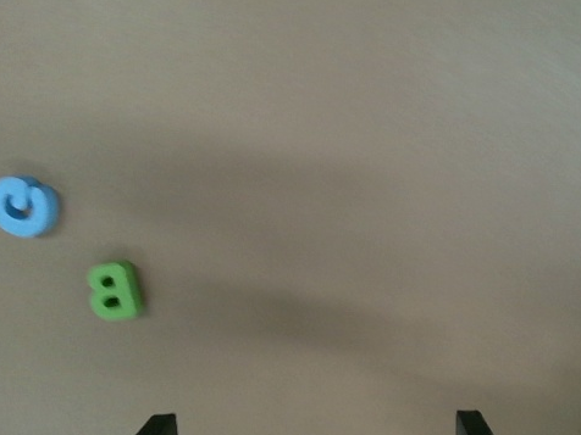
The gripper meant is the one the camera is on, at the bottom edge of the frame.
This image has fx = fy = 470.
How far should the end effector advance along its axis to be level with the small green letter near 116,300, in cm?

Still 10 cm.

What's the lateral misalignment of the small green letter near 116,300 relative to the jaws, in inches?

5 in to the left or so.

